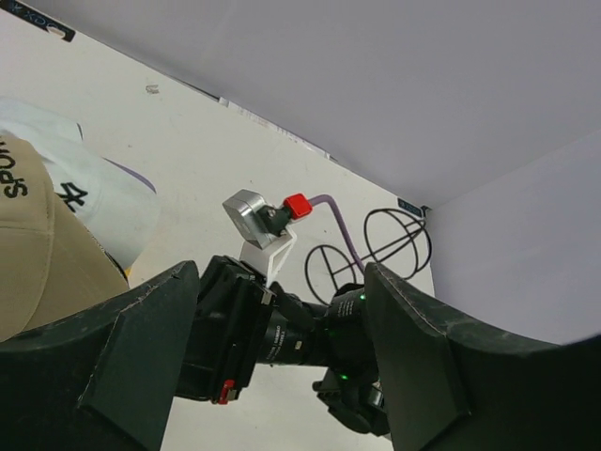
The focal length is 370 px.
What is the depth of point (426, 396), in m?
0.079
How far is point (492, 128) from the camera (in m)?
0.876
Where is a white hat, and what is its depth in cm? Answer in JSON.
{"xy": [109, 197], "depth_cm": 48.6}
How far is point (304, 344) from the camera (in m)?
0.310
